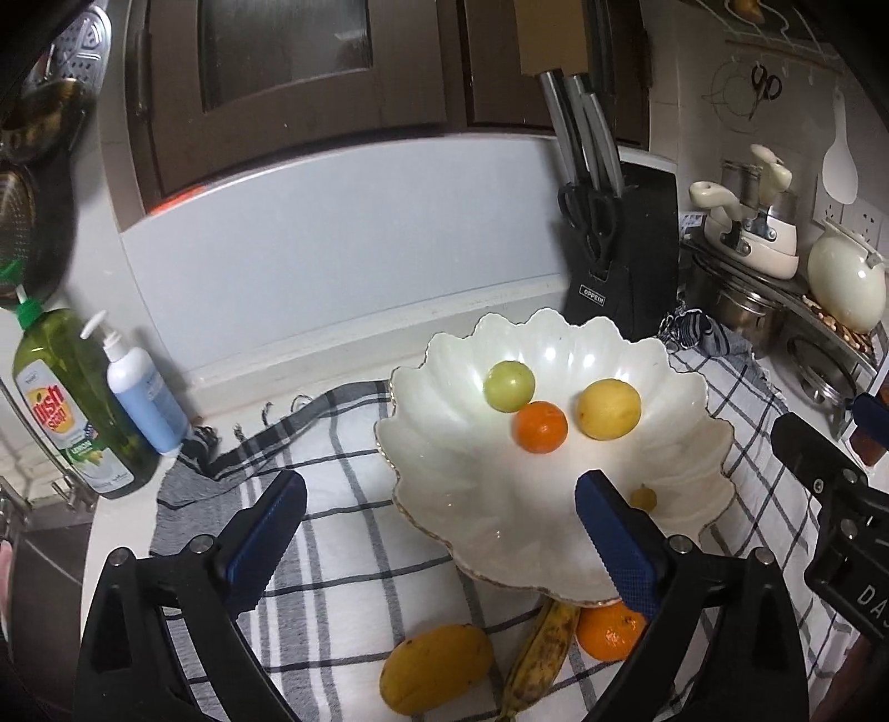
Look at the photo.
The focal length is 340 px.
- If I drag the mango straight away from the lemon, which way does it move in the image, left or right?
a: left
b: right
- a
- Of left or right, which half of the picture contains the lemon?
a: left
b: right
- b
- Using a camera frame where z increases straight out from the lens, is the z value of the mango smaller than that of the green apple?
a: no
b: yes
- b
